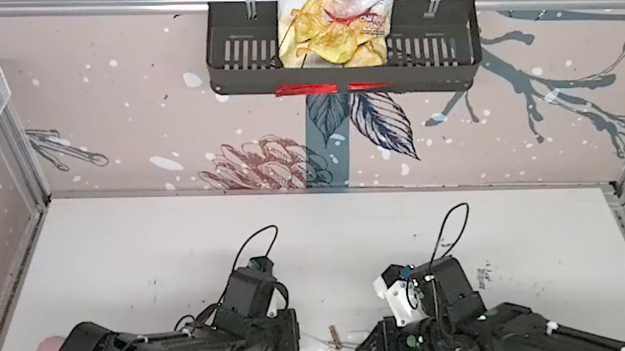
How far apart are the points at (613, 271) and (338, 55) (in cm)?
65.2
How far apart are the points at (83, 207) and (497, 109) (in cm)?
83.5
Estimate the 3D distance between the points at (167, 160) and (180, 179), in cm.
5.2
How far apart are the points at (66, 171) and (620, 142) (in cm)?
109.8
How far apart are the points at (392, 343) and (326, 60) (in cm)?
41.1
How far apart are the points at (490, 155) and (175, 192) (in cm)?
64.0
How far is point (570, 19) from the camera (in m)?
1.015
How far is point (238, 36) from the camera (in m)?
0.960
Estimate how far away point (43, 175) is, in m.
1.252
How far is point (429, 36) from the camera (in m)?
0.966
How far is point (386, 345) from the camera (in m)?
0.817
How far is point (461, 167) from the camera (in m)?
1.241
